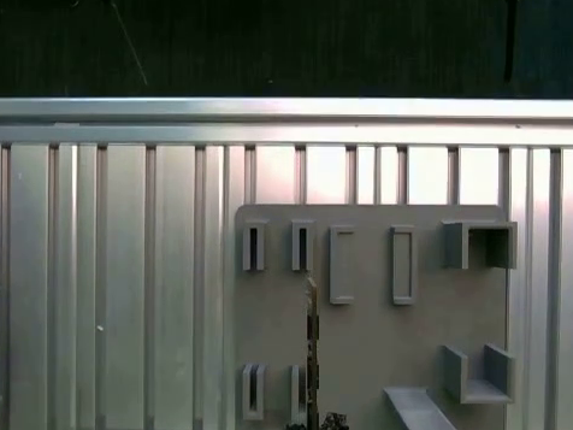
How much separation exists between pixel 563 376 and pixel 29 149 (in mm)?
459

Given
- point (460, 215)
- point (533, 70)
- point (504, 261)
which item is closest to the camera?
point (504, 261)

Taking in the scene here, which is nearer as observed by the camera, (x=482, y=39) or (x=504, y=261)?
(x=504, y=261)

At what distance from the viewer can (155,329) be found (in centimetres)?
37.2

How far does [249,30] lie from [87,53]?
41.3cm

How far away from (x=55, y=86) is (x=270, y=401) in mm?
1126

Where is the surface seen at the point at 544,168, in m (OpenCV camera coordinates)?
(0.201, -0.036, 0.374)

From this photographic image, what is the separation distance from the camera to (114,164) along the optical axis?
38.2cm

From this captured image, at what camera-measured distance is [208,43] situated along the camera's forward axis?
47.41 inches

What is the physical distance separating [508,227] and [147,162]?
275 millimetres

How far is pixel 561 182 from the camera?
37.3 cm

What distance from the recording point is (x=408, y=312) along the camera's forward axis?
36.2cm

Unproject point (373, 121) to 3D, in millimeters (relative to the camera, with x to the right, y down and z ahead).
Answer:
(68, -73, 379)

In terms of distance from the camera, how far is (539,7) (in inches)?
47.18

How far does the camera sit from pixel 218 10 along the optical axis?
1209mm

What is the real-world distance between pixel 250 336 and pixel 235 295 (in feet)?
0.111

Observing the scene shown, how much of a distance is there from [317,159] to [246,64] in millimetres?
892

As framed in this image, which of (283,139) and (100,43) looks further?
(100,43)

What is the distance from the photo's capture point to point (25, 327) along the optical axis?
0.373m

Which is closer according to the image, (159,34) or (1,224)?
(1,224)

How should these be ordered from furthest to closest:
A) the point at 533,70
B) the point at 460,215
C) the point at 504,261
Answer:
the point at 533,70 → the point at 460,215 → the point at 504,261

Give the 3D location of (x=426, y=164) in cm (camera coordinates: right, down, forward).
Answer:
(10.9, -3.9, 37.6)

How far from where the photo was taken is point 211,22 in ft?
3.961
